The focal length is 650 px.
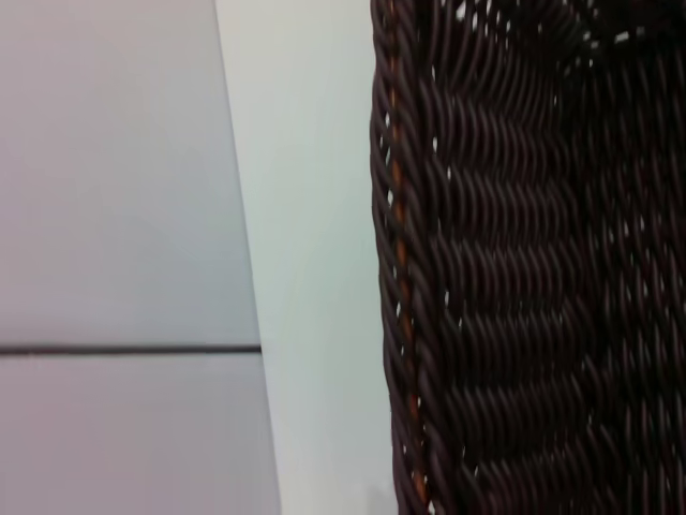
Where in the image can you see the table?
(312,215)

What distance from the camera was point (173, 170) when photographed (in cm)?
33.2

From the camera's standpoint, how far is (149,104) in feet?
1.079

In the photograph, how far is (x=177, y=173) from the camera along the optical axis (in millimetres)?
333

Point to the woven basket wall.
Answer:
[515, 269]
